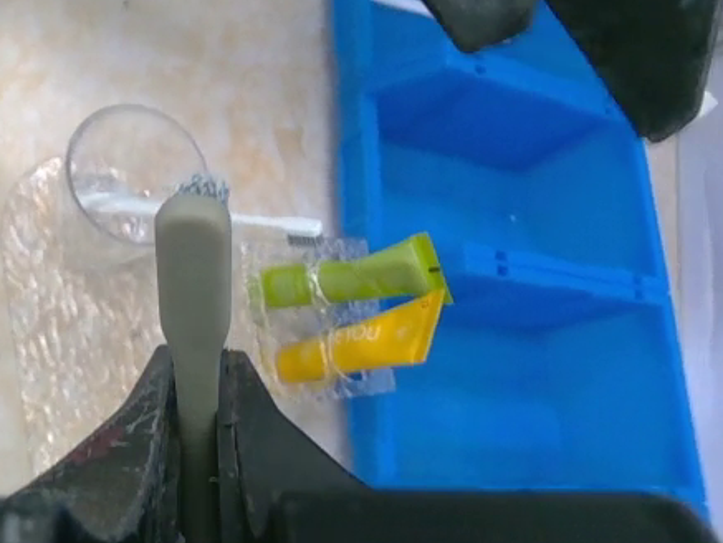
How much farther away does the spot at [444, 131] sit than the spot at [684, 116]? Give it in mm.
413mm
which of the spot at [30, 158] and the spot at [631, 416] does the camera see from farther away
the spot at [631, 416]
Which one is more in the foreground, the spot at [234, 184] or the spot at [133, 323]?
the spot at [133, 323]
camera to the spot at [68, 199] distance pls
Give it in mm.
372mm
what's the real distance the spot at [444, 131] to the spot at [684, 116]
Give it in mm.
420mm
